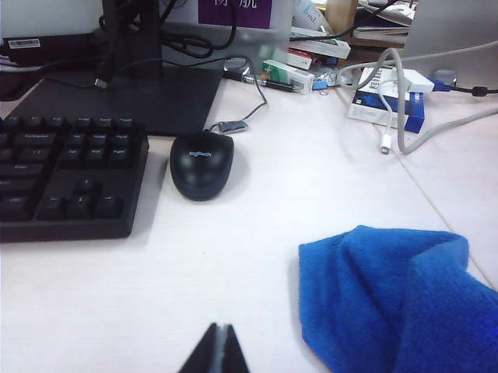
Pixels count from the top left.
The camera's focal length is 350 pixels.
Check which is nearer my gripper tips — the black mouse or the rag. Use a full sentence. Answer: The jaws are nearer to one of the black mouse and the rag, namely the rag.
